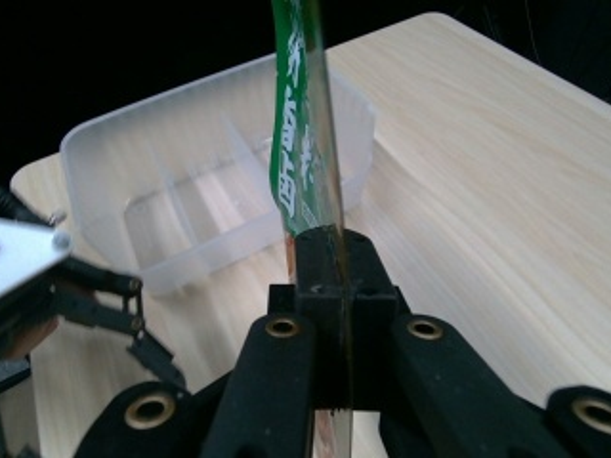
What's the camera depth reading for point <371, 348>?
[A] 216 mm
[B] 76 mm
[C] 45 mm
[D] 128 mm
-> [B]
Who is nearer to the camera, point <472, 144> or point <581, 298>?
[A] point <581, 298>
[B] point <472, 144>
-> [A]
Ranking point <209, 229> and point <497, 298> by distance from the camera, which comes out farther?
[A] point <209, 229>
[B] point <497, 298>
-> [A]
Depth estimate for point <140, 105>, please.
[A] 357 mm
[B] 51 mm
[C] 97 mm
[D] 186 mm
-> [A]
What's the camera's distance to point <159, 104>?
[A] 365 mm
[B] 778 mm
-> [A]
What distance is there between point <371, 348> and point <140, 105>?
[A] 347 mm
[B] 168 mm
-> [A]
